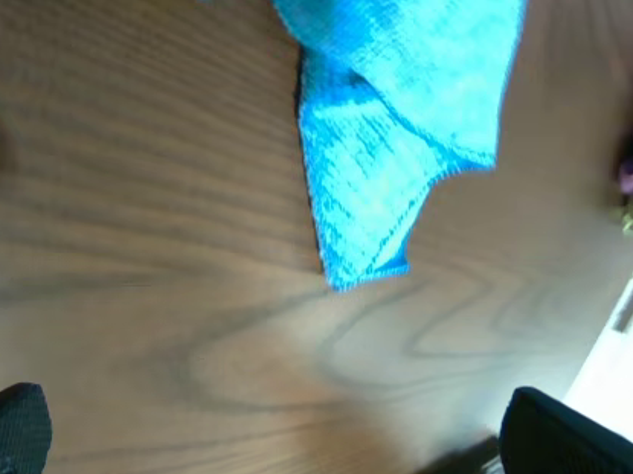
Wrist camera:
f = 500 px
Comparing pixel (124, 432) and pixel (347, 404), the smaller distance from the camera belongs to pixel (124, 432).
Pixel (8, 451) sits 0.077m from the camera.
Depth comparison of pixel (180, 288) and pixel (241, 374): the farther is pixel (241, 374).
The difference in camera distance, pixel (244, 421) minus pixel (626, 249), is -0.552m.
